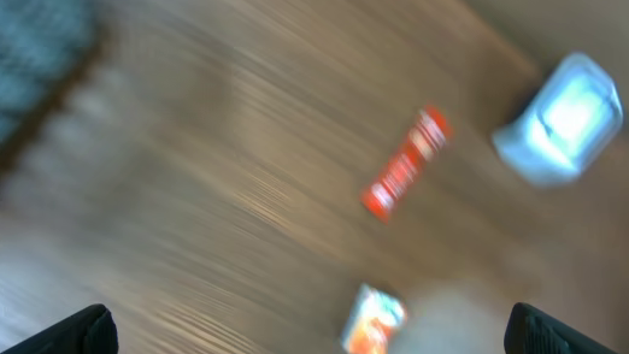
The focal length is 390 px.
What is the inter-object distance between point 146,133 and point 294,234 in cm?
19.1

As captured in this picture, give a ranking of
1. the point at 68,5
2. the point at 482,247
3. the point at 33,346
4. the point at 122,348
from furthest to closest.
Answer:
the point at 482,247 → the point at 122,348 → the point at 68,5 → the point at 33,346

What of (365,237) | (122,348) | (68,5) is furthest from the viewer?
(365,237)

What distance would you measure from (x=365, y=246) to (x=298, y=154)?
13.5cm

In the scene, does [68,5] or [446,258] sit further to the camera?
[446,258]

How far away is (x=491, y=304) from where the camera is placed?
51.2 cm

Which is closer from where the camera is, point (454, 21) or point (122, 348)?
point (122, 348)

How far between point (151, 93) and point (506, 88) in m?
0.45

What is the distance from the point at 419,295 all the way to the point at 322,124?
243 mm

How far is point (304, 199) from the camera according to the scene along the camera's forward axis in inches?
17.60

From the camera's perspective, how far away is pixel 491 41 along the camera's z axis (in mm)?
534

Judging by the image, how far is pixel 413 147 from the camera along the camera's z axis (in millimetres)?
483

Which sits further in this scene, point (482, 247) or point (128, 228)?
point (482, 247)

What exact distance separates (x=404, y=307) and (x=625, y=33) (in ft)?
1.41

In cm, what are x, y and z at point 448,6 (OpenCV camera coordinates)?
(17.6, -22.4, 51.8)

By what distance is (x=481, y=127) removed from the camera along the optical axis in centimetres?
52.2

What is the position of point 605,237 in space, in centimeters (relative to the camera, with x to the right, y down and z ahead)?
(43.2, 9.0, 57.6)

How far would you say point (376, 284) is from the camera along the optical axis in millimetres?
467

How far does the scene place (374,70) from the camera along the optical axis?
1.582 ft

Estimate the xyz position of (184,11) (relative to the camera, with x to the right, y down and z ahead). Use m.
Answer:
(-0.139, -0.178, 0.422)

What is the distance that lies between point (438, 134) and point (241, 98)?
24.8cm

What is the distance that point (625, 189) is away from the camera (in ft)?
1.94

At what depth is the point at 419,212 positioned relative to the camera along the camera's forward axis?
489 millimetres
